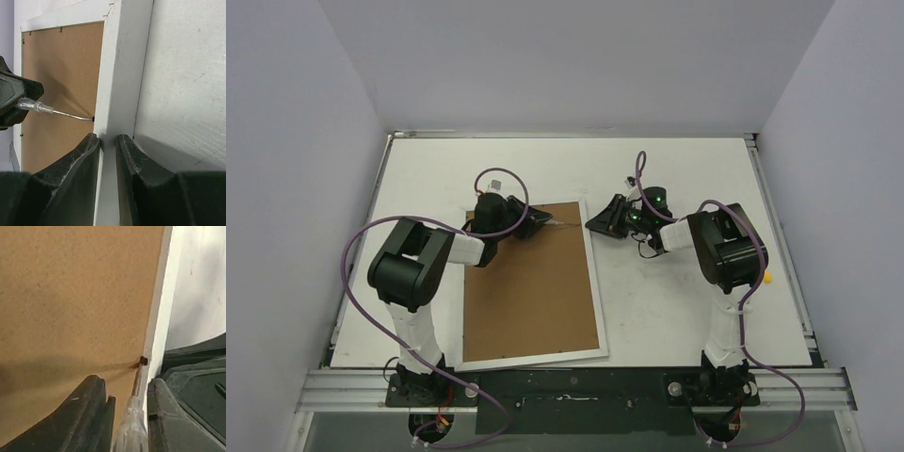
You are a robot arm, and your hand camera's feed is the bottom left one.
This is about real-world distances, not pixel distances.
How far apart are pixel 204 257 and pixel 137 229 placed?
0.16 metres

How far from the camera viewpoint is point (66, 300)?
0.544 feet

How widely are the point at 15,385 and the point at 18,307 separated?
27 millimetres

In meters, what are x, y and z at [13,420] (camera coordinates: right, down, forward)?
(-0.034, 0.028, 0.157)

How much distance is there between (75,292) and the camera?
17.0cm

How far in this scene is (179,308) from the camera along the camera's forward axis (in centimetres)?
32.7

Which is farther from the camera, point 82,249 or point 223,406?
point 223,406

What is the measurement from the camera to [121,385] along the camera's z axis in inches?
8.75

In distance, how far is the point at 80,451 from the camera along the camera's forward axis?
0.09 meters

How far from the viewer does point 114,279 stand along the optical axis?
0.632ft

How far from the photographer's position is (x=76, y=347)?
0.592 ft

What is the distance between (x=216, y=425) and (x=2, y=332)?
0.16 m

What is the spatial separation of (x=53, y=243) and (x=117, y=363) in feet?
0.26

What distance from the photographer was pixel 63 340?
0.559ft

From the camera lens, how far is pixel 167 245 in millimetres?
225

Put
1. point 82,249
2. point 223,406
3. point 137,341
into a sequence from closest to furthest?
1. point 82,249
2. point 137,341
3. point 223,406

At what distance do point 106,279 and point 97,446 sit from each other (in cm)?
9.9

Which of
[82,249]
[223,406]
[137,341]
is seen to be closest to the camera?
[82,249]

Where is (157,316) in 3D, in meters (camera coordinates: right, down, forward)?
(0.023, -0.012, 0.232)

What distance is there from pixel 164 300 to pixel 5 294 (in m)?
0.11

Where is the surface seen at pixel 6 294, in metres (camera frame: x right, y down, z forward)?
(-0.032, -0.014, 0.139)
